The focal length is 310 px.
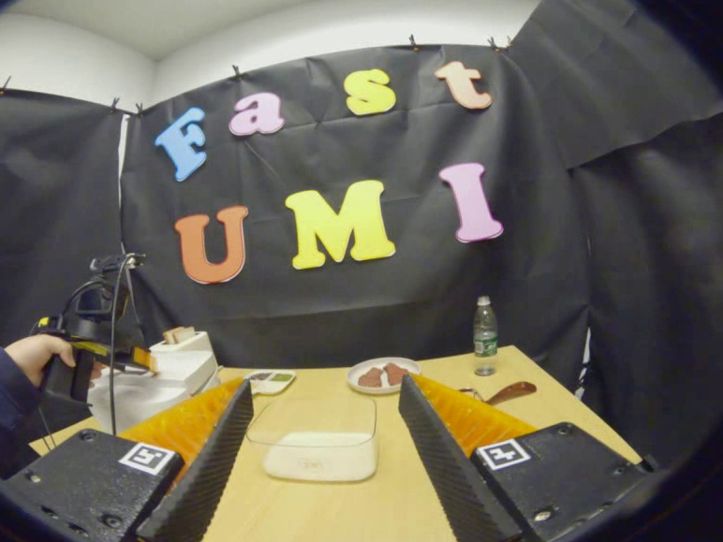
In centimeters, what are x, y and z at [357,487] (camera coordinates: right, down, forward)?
(1.0, 36.8, 34.1)

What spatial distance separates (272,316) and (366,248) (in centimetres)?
42.1

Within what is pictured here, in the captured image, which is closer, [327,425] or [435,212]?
[327,425]

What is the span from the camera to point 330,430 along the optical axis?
529mm

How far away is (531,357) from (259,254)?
1103 millimetres

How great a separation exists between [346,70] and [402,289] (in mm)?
1014

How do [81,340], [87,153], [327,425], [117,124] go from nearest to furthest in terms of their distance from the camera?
[81,340] → [327,425] → [87,153] → [117,124]

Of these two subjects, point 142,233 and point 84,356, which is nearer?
point 84,356

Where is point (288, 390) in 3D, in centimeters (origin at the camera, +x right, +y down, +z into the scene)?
(-18.7, 37.2, 74.1)

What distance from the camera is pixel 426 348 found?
99.1 centimetres

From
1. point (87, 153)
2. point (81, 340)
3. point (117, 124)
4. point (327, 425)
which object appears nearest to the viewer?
point (81, 340)

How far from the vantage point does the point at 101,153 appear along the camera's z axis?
81.6 centimetres

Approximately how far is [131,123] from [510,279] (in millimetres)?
1818

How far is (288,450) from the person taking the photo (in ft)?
1.182

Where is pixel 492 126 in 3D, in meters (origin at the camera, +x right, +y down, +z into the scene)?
(0.516, -0.603, 0.939)

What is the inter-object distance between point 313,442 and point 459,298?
0.699 m

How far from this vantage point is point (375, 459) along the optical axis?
0.386 metres

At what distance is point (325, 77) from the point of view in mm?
976

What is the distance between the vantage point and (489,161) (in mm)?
950

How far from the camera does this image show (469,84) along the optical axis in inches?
37.56

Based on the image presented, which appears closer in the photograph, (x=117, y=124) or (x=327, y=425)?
(x=327, y=425)

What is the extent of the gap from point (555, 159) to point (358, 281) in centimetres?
94.5

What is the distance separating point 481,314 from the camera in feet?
2.296
